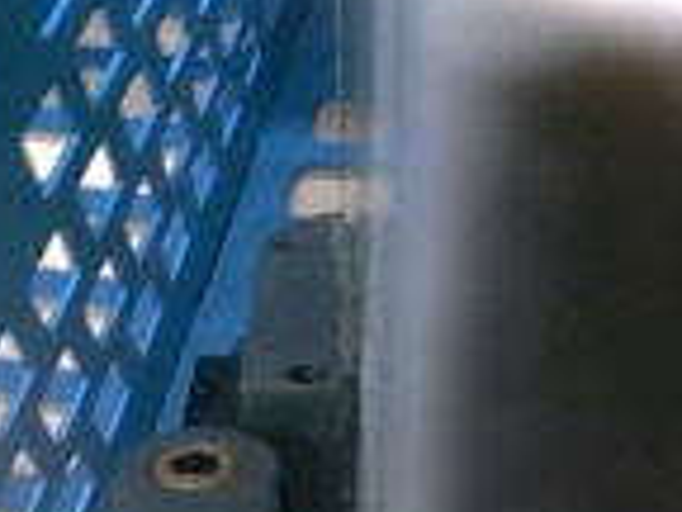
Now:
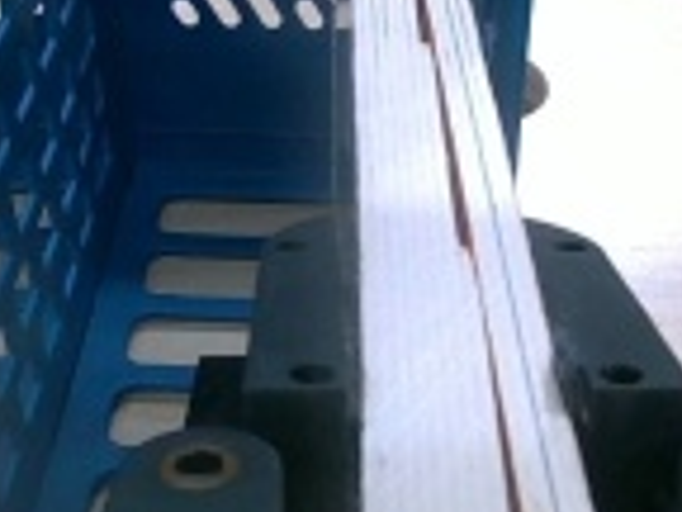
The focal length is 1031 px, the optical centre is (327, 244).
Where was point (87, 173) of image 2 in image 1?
[256, 8]
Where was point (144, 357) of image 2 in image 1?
[304, 210]
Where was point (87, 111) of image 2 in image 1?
out of view
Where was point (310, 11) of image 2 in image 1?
out of view
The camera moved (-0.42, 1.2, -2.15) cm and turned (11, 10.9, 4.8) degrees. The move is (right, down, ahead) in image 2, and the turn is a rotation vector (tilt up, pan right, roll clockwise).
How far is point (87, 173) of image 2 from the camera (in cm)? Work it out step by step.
In image 1: (256, 8)
Lens distortion: small
With the camera's turn undone = (256, 8) rotated by (-11, -10.9, -4.8) degrees = (46, 221)
Disparity in y = 221 - 173 = 48 px
Pixels from centre = 221 - 244 = -23 px
Depth = (focal length * move down - pixels from centre * move ahead) / disparity = (1031 * 1.2 - (-23) * (-2.15)) / 48 = (1237.2 - 49.45) / 48 = 1187.75 / 48 = 24.7 cm
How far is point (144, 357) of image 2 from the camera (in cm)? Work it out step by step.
In image 1: (304, 210)
Lens distortion: small
With the camera's turn undone = (304, 210) rotated by (-11, -10.9, -4.8) degrees = (108, 422)
Disparity in y = 422 - 357 = 65 px
Pixels from centre = 422 - 244 = 178 px
Depth = (focal length * move down - pixels from centre * move ahead) / disparity = (1031 * 1.2 - 178 * (-2.15)) / 65 = (1237.2 - (-382.7)) / 65 = 1619.9 / 65 = 24.9 cm
